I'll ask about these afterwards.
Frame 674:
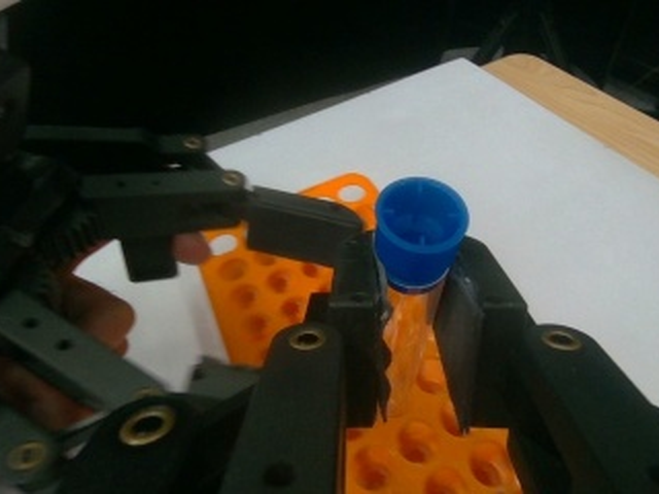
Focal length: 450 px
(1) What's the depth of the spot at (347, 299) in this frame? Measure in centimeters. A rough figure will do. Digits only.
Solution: 8
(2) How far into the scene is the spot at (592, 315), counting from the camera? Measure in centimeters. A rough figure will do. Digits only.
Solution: 27
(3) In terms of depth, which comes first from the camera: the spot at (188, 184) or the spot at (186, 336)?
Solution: spot at (188, 184)
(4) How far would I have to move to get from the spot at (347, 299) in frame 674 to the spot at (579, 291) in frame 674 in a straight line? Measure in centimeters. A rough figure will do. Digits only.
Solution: 27
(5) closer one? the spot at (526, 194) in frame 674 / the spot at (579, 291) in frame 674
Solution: spot at (579, 291) in frame 674
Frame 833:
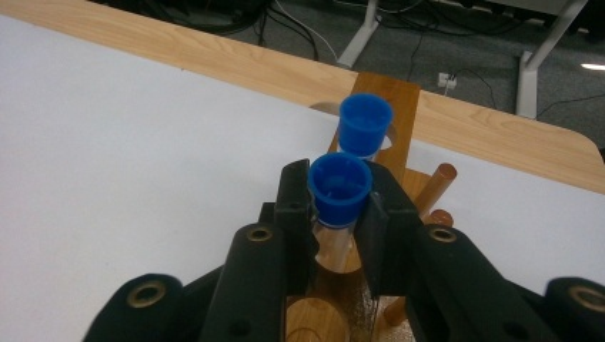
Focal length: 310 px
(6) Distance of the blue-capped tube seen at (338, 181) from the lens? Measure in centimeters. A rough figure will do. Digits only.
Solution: 10
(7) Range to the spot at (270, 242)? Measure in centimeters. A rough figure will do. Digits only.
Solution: 7
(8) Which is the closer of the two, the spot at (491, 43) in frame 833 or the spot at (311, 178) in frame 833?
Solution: spot at (311, 178) in frame 833
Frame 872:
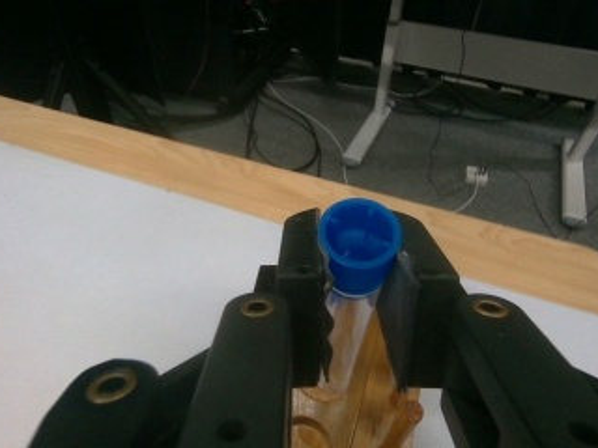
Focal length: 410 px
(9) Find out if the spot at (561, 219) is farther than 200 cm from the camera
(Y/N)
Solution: N
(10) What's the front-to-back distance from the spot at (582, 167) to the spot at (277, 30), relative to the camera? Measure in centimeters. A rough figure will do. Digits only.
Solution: 43
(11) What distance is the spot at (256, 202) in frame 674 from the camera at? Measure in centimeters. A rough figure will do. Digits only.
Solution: 15
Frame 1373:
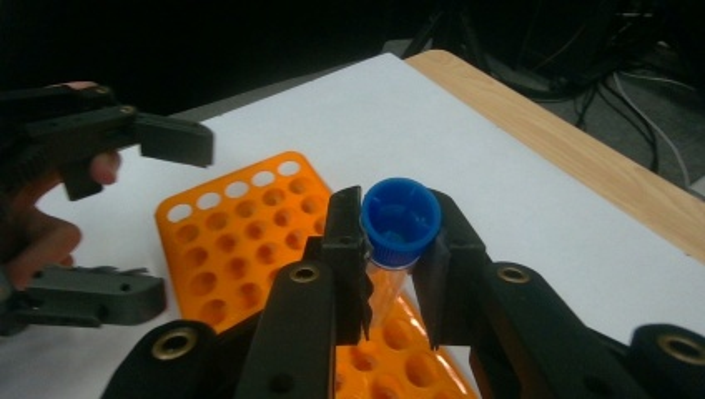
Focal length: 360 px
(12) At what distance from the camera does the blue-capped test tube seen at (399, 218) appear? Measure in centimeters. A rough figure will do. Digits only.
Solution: 9
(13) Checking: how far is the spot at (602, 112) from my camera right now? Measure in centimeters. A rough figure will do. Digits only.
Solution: 142
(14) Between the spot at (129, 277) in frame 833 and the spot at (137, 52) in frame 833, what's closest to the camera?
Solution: spot at (129, 277) in frame 833
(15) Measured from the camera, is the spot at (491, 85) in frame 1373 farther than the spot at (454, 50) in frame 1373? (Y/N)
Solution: N
